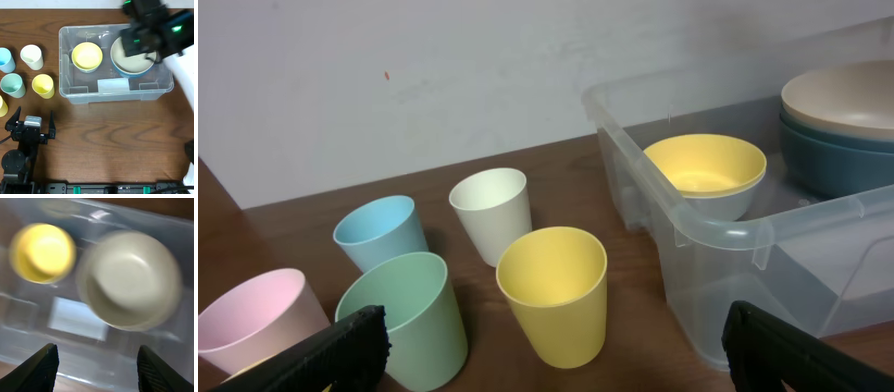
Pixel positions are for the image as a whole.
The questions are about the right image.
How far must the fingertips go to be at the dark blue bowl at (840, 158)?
Around 33.4 centimeters.
